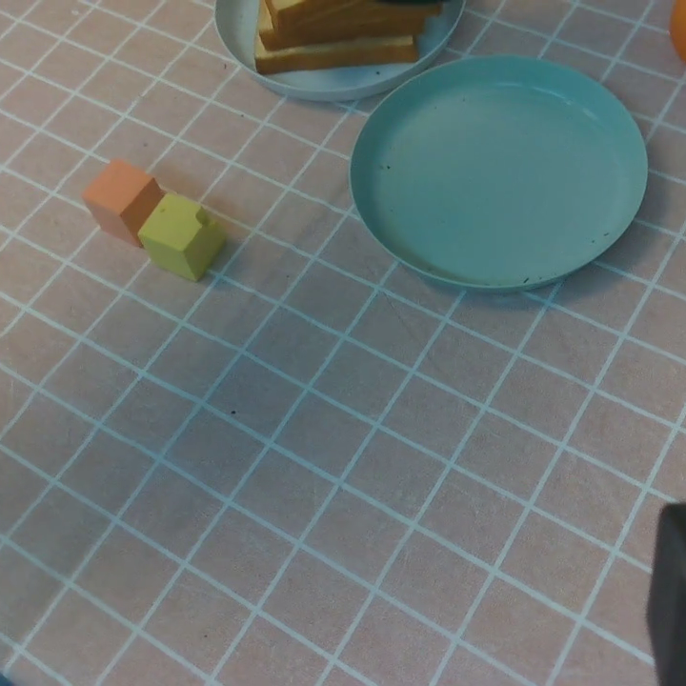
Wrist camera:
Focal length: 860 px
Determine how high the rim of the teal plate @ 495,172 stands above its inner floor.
approx. 14 mm

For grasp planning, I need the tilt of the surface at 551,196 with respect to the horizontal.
approx. 1°

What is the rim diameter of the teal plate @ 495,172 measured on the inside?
approx. 172 mm

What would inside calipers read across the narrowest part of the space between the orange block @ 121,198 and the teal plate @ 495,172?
approx. 122 mm

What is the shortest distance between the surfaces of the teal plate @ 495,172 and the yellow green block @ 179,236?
approx. 88 mm

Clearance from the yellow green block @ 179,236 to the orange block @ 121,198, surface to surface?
approx. 12 mm

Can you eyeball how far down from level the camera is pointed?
approx. 59°

